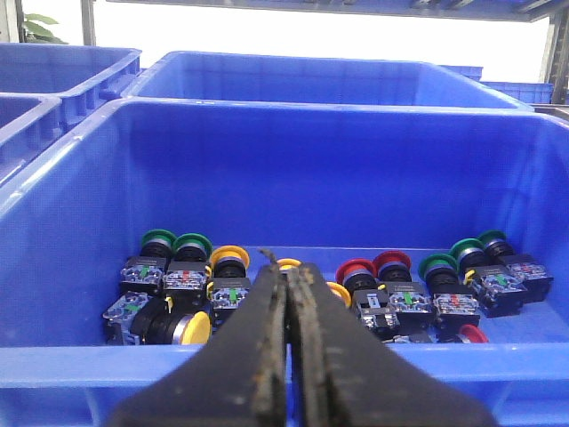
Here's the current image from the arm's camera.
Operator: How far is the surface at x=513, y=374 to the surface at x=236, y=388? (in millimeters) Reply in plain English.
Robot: distance from the surface at x=513, y=374 to the surface at x=236, y=388 is roughly 113 millimeters
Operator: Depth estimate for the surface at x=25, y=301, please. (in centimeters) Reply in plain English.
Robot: The surface at x=25, y=301 lies at roughly 22.9 centimeters from the camera.
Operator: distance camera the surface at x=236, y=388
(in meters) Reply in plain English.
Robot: In this image, the depth of the surface at x=236, y=388 is roughly 0.063 meters.
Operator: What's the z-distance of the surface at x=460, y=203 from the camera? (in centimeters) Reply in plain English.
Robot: From the viewpoint of this photo, the surface at x=460, y=203 is 46.9 centimeters away.
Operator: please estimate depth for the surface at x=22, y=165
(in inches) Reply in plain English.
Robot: The camera is separated from the surface at x=22, y=165 by 12.4 inches.
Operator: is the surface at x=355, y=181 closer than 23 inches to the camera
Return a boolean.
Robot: True
